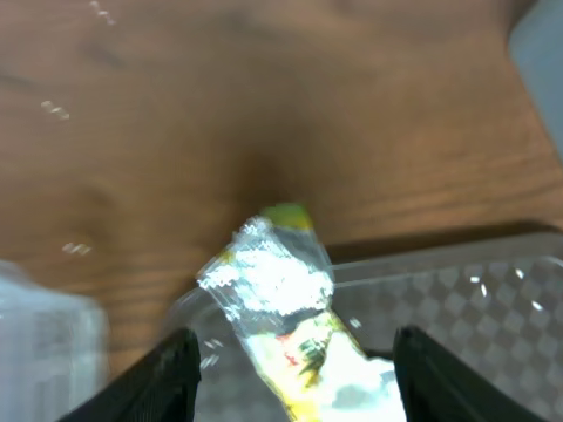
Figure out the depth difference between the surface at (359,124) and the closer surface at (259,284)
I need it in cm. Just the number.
6.6

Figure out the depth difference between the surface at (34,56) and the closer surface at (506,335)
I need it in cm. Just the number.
6.8

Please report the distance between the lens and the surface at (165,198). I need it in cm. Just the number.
27.2

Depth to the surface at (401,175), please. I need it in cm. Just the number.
27.3

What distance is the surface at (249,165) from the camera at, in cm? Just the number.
27.7

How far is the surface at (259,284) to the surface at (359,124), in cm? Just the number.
14.4

